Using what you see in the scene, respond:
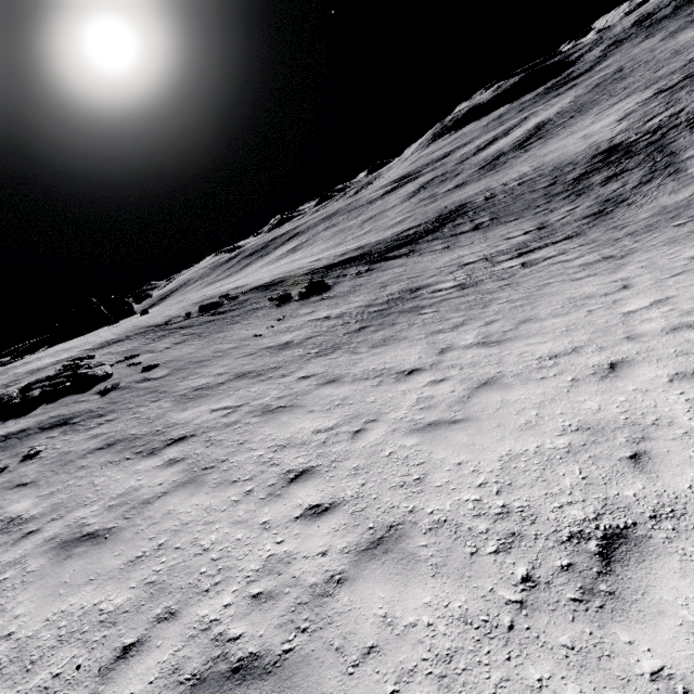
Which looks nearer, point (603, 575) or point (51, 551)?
point (603, 575)

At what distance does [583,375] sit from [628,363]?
0.79 meters

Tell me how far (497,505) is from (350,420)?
11.9ft

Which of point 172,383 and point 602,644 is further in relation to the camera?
point 172,383

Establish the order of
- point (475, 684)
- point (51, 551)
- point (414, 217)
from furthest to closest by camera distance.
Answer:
point (414, 217)
point (51, 551)
point (475, 684)

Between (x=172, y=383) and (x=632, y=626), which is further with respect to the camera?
(x=172, y=383)

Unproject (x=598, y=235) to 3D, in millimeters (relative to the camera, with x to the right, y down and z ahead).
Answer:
(12253, -5425, 16938)

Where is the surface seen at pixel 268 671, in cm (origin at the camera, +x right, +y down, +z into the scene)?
(-68, 279, 298)

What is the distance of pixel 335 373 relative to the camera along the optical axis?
10125 mm

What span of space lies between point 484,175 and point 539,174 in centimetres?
1582

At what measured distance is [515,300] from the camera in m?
12.5

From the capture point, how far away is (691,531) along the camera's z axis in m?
3.10

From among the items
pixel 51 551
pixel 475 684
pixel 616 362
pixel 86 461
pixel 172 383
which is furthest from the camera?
pixel 172 383

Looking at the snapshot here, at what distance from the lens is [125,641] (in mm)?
3652

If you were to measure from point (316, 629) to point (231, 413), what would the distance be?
6.52m

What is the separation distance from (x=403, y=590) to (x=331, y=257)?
35441 millimetres

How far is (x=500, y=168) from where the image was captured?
153ft

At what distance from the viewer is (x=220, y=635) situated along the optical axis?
342 cm

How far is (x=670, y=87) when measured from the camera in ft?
126

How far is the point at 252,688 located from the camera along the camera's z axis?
2.90 meters

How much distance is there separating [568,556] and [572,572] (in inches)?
6.2

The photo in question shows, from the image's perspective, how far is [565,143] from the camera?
40.6 meters

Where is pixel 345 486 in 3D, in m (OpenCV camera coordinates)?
(-0.02, 2.07, 5.16)
